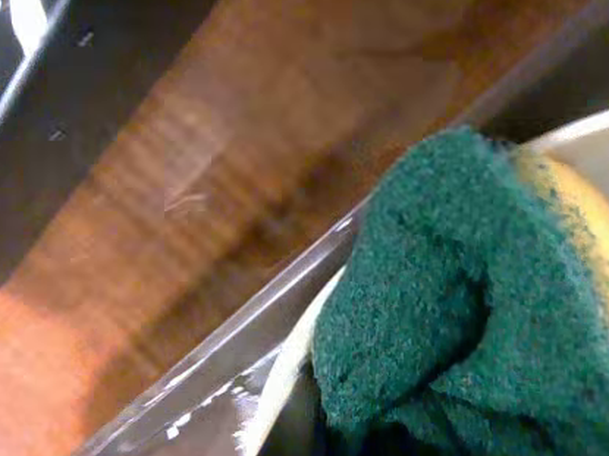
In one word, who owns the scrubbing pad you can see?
Unknown

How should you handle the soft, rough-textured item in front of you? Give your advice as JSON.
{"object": "sponge", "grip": "gentle but firm", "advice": "Squeeze only enough to hold it, since it deforms easily, and lift it slowly in case it is wet."}

In this picture, how far from the camera is the point at column 549, row 425? (Unit: mm) No need to be exact.
66 mm.

the depth at the sponge at column 470, row 318? (Unit: mm) No need to be exact.
73 mm.

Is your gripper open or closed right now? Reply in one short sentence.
I can't tell, because my gripper's fingers aren't clearly visible in this view.

Depth ordering question: the point at column 223, row 179 in front of the point at column 565, row 390 relative to the camera?
No.

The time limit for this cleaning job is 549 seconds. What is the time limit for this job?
549 seconds

The point at column 122, row 241 and the point at column 52, row 447: which is further from the camera?
The point at column 52, row 447.

